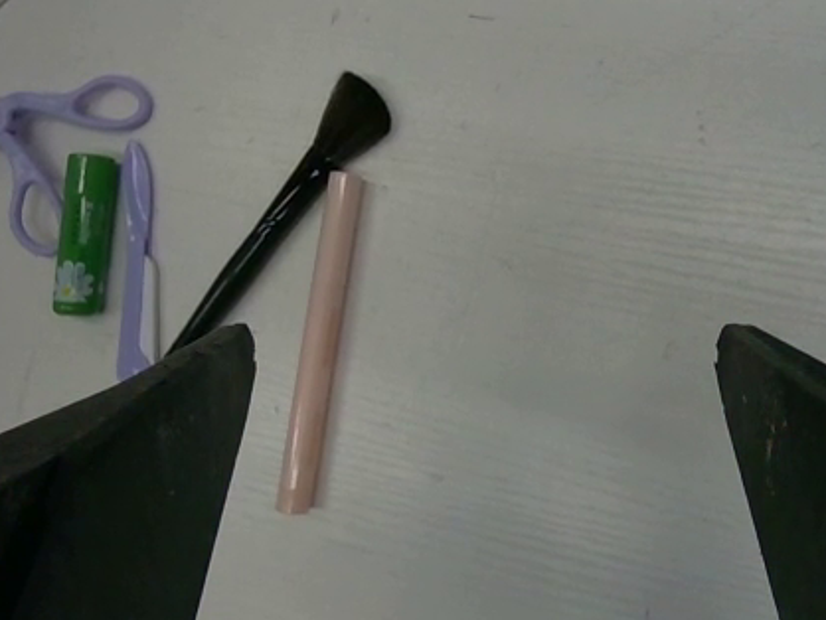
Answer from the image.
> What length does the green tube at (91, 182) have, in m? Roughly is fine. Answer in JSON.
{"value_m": 0.07}
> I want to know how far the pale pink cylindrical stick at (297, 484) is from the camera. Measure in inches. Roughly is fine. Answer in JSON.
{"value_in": 11}
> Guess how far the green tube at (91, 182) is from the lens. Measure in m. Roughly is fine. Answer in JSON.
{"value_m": 0.32}
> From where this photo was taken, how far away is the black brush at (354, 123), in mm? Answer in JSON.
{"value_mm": 301}
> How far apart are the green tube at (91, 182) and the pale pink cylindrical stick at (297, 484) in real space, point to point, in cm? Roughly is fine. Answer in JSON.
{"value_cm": 15}
